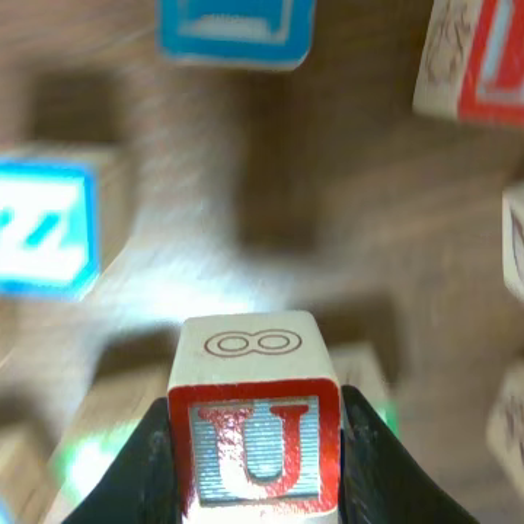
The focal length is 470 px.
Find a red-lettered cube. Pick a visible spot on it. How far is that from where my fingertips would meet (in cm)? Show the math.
Where the fingertips would meet: pixel (241, 433), depth: about 9.5 cm
Red-lettered cube: pixel (255, 393), depth: about 8.1 cm
Ahead = object depth - fingertip depth = 8.1 - 9.5 = -1.4 cm
Right of the fingertips: about 0.2 cm
Down from the fingertips: about -1.2 cm
Straight-line distance = sqrt(ahead^2 + right^2 + down^2) = sqrt((-1.4)^2 + 0.2^2 + (-1.2)^2) = 1.9 cm
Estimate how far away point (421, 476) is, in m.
0.061
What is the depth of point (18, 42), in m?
0.123
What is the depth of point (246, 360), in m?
0.087
